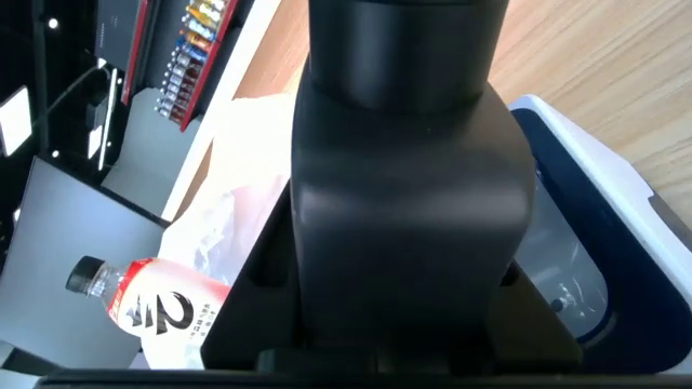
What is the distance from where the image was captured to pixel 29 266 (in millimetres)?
616

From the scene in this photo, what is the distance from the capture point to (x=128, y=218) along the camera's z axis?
0.58m

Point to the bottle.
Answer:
[162, 308]

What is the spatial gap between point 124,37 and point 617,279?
8.148ft

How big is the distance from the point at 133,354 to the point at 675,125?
92.8cm

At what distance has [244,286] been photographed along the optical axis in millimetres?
79

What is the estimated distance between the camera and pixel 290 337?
0.07 metres

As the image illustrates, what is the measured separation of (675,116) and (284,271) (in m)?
0.18

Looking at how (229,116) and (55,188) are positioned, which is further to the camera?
(55,188)

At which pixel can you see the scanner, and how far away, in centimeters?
[589, 249], 10.1 centimeters

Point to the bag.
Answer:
[234,211]

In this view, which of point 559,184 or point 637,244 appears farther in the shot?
point 559,184

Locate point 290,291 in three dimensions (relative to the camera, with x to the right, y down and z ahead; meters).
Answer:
(-0.012, 0.021, 0.079)

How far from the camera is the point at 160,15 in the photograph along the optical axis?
1799 mm

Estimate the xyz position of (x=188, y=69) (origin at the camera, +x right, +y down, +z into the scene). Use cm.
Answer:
(-83.0, -67.2, 188.8)

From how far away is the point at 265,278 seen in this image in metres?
0.08

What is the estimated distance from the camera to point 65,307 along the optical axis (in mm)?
671

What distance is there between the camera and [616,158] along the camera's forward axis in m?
0.14

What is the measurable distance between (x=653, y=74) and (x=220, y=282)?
339 millimetres

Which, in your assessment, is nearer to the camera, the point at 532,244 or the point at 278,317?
the point at 278,317
